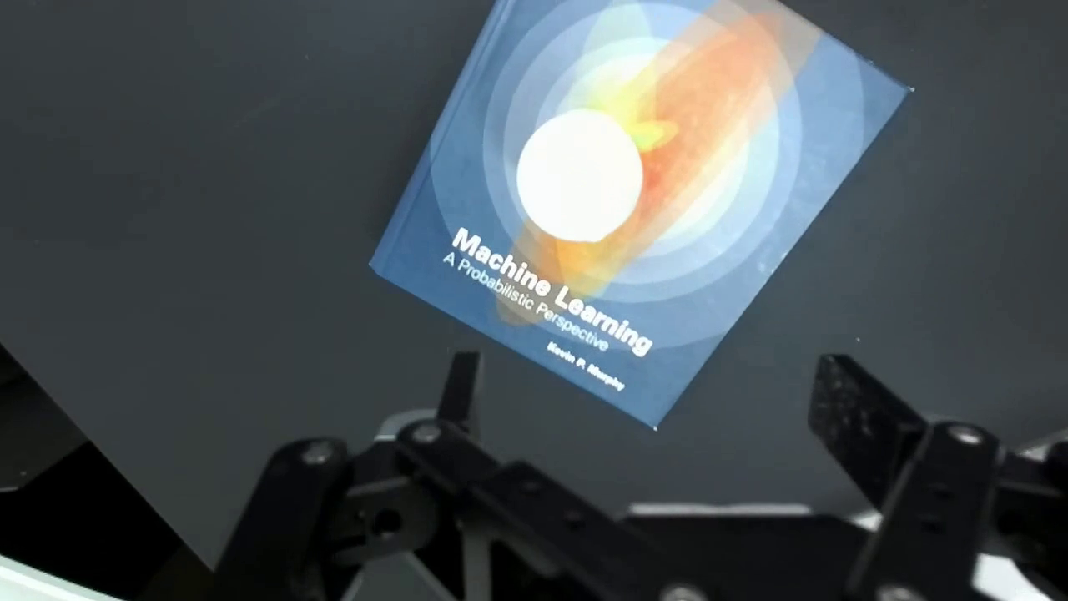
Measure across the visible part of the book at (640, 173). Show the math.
Real span ~ 20.7 cm
Endpoints: (460, 73), (785, 254)
Span in pixels = sqrt((785 - 460)**2 + (254 - 73)**2) = 372 px
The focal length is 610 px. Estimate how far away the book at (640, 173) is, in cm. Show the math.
Depth = focal length * real span / span in pixels = 610 * 20.7 / 372 = 33.9 cm
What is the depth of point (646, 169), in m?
0.339
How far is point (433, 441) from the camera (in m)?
0.112
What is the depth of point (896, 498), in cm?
9.1
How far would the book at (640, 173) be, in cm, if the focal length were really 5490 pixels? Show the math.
Depth = focal length * real span / span in pixels = 5490 * 20.7 / 372 = 305.5 cm
